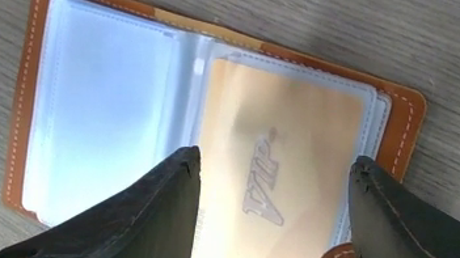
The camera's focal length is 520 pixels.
Sorting detections by x ascending, would the card holder located at (126, 81) come after or before an object sitting exactly at the image centre?
A: before B: after
A: before
Which side of the photo is the card holder located at (126, 81) on, right or left?
A: right B: left
B: left
